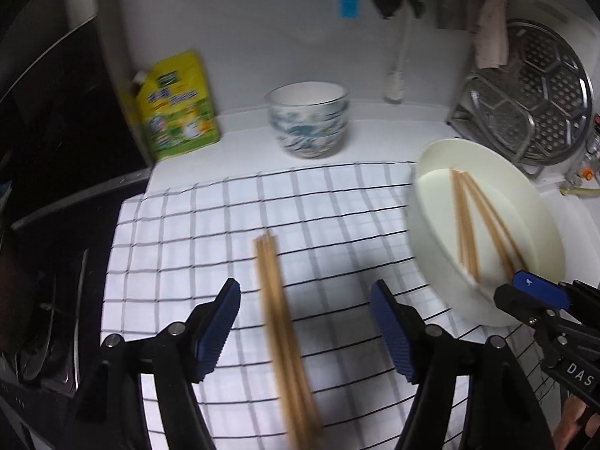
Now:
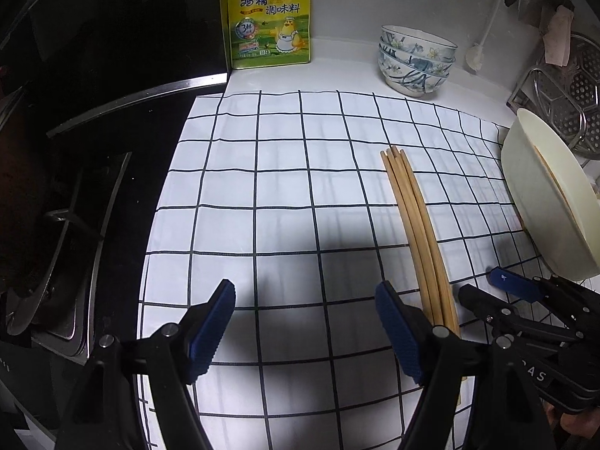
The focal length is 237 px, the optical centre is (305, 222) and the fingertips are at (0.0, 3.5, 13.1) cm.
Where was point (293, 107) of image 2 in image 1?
[188, 206]
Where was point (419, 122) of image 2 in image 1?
[305, 192]
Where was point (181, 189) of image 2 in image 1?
[115, 288]
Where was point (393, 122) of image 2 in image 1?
[273, 201]
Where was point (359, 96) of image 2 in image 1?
[245, 181]
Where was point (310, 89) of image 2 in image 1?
[206, 181]
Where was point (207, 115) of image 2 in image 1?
[130, 220]
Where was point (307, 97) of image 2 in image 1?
[200, 193]
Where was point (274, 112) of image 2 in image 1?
[175, 213]
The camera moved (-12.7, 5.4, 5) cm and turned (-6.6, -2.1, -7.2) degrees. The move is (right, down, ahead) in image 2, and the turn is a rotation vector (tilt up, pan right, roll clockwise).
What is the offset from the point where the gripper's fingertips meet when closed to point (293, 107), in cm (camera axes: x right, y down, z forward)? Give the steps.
Match in image 1: (188, 206)
Lens distortion: too large to triangulate
Estimated depth ~ 24.1 cm
Right of the camera ~ -1.3 cm
Down from the camera ~ -12.7 cm
From the fingertips = (right, down, depth) - fingertips = (-1.3, -12.7, 24.1) - (0.0, 3.5, 13.1) = (-1.3, -16.2, 11.0) cm
If I closed now, would that point be between the fingertips? no
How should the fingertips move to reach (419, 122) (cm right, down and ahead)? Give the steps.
Match in image 1: (305, 192)
Lens distortion: too large to triangulate
Estimated depth ~ 25.9 cm
Right of the camera ~ 14.6 cm
Down from the camera ~ -12.8 cm
From the fingertips = (right, down, depth) - fingertips = (14.6, -12.8, 25.9) - (0.0, 3.5, 13.1) = (14.6, -16.3, 12.8) cm
If I closed now, would that point be between the fingertips? no
